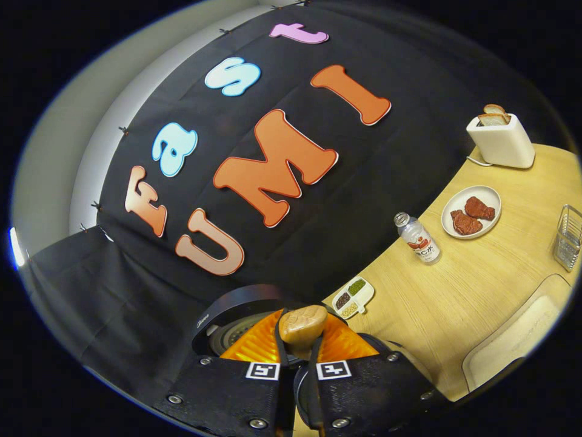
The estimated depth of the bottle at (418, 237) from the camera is 41.0 cm.
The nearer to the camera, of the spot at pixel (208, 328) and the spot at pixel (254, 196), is the spot at pixel (208, 328).
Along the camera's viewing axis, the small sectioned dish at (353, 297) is 62.5 cm out.
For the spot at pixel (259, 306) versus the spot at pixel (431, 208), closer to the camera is the spot at pixel (259, 306).
